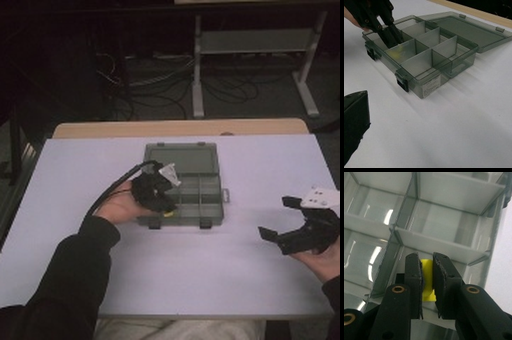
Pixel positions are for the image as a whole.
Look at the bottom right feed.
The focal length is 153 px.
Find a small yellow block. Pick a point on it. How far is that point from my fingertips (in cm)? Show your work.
Where the fingertips would meet: pixel (425, 266), depth ~ 11.4 cm
Small yellow block: pixel (426, 266), depth ~ 9.9 cm
Forward = object depth - fingertip depth = 9.9 - 11.4 = -1.5 cm
Right of the fingertips ~ 0.0 cm
Down from the fingertips ~ 0.0 cm
Straight-line distance = sqrt(forward**2 + right**2 + down**2) = sqrt((-1.5)**2 + 0.0**2 + 0.0**2) = 1.5 cm
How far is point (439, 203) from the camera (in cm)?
14.5
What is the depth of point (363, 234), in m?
0.144
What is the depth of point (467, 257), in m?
0.113
